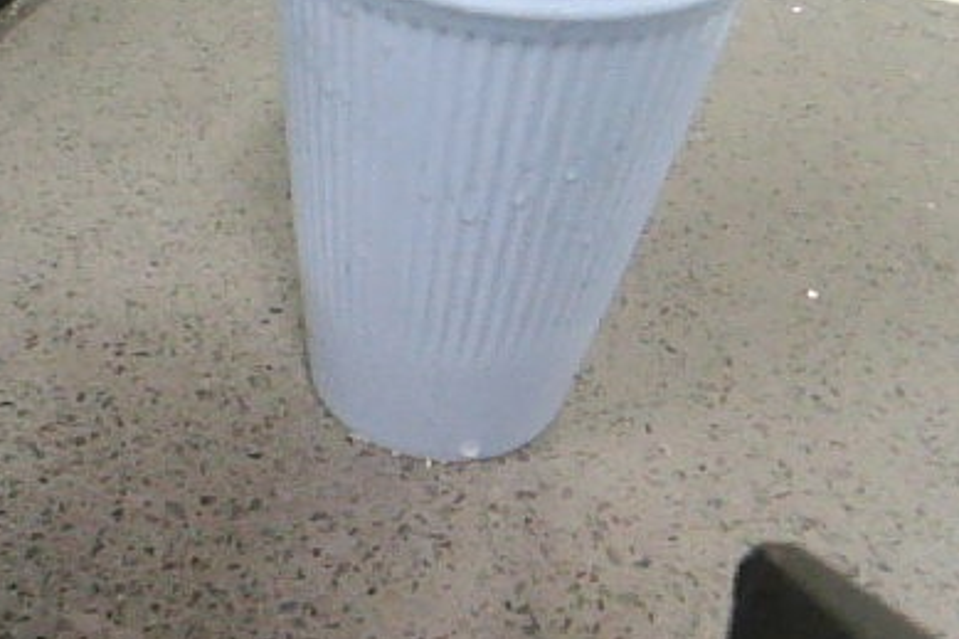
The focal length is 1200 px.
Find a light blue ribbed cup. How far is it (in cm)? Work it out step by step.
Location: (449, 159)
Endpoints: (291, 150), (691, 112)
Apparent span = sqrt((691 - 291)**2 + (150 - 112)**2) = 402 px
Actual span ~ 6.7 cm
Depth = focal length * actual span / apparent span = 1200 * 6.7 / 402 = 20.0 cm
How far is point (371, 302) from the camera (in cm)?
21.5
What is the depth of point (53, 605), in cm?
21.2
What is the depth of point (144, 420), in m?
0.248
